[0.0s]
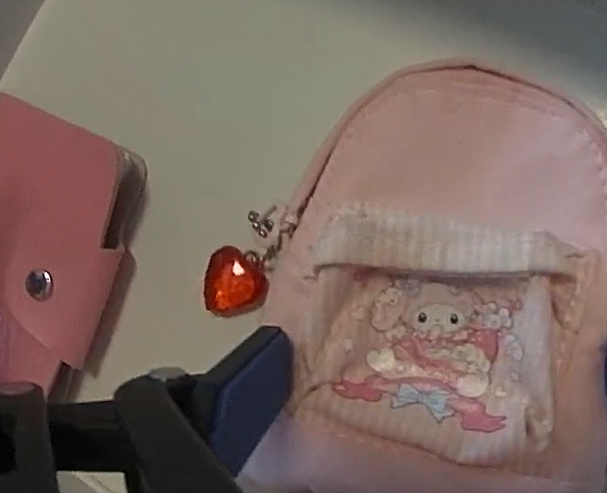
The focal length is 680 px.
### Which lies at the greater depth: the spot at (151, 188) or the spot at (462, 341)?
the spot at (151, 188)

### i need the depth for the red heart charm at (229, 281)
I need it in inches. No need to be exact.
about 8 inches

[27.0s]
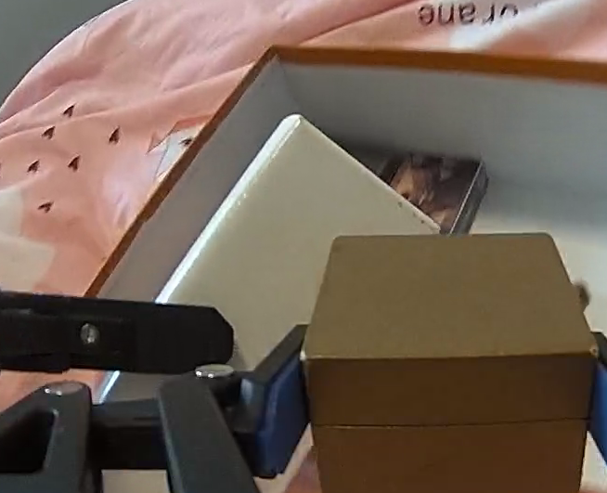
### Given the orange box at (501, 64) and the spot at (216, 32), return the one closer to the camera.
the orange box at (501, 64)

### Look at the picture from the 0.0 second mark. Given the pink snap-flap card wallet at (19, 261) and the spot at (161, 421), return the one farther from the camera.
the pink snap-flap card wallet at (19, 261)

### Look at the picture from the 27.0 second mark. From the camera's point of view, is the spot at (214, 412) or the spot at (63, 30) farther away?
the spot at (63, 30)

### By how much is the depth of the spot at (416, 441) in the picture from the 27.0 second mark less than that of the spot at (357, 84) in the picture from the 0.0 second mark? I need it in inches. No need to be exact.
3 inches

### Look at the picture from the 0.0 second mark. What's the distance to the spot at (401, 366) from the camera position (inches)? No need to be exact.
about 5 inches

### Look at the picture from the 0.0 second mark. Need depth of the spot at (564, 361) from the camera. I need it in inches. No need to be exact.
about 5 inches

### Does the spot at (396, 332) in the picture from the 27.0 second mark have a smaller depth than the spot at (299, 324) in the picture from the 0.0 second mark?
yes

